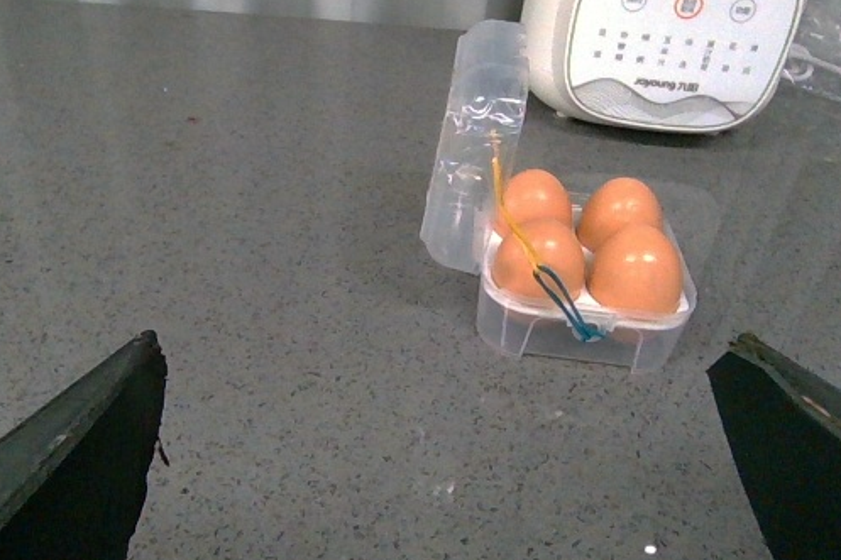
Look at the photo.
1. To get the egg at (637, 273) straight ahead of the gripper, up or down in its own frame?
down
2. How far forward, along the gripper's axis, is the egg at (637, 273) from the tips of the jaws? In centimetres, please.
17.5
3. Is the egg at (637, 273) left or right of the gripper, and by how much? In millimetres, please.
109 right
